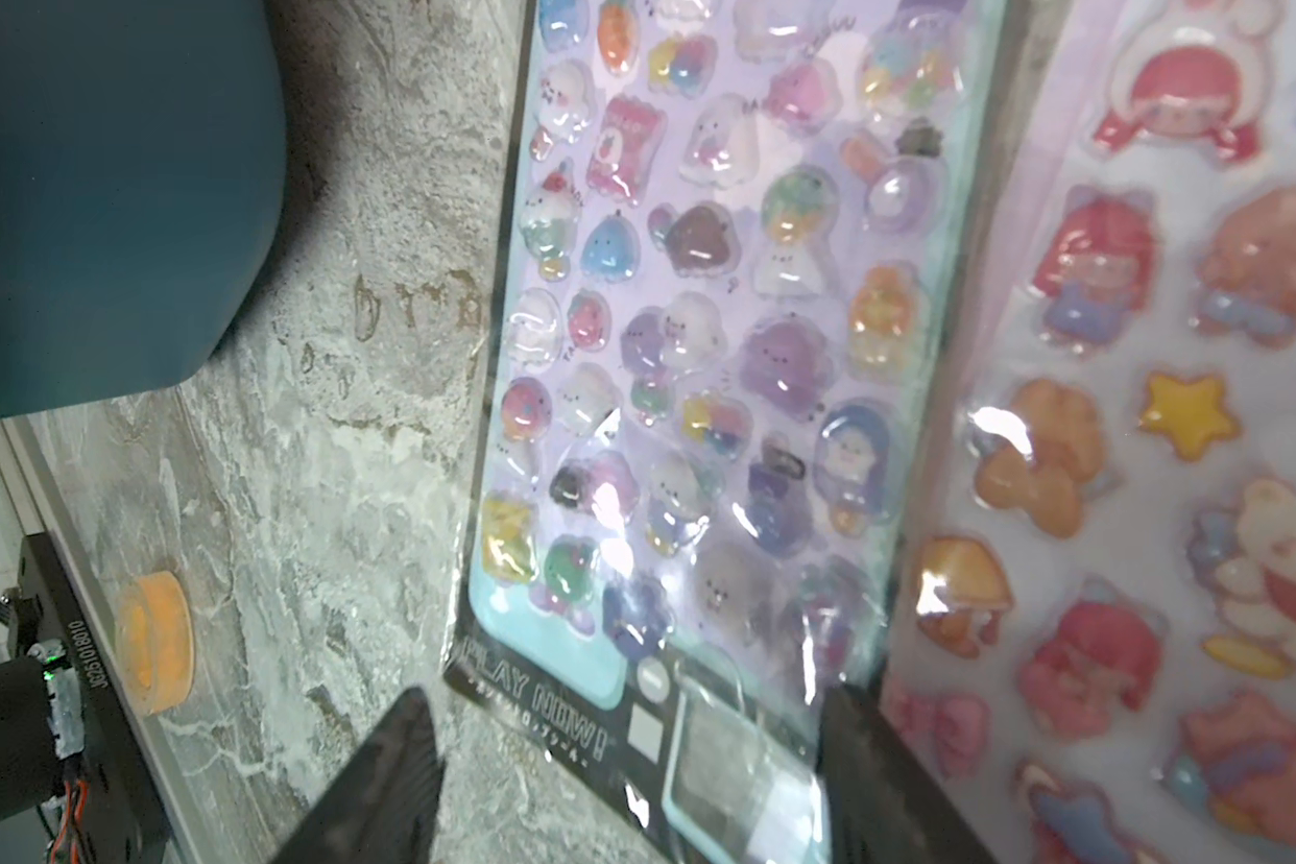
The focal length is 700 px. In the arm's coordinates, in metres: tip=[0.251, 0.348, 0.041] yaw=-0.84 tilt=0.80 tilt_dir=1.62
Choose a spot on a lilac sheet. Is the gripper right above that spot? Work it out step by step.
Lilac sheet: pixel (713, 231)
Where the gripper would land: (747, 657)
Offset right in the picture ≈ -0.006 m
Offset up in the picture ≈ 0.067 m
Picture right, in the arm's axes = (cos(yaw), sin(yaw)) = (cos(-0.84), sin(-0.84)) = (0.667, -0.745)
Picture up, in the arm's axes = (-sin(yaw), cos(yaw)) = (0.745, 0.667)
Move = offset right × picture right + offset up × picture up = -0.006 × (0.667, -0.745) + 0.067 × (0.745, 0.667) = (0.046, 0.049) m
Target = tip + move = (0.251, 0.348) + (0.046, 0.049) = (0.297, 0.397) m
Distance to move = √(0.046² + 0.049²) = 0.067 m
Lined up (within 0.02 m)? 0.067 ≥ 0.02, so no
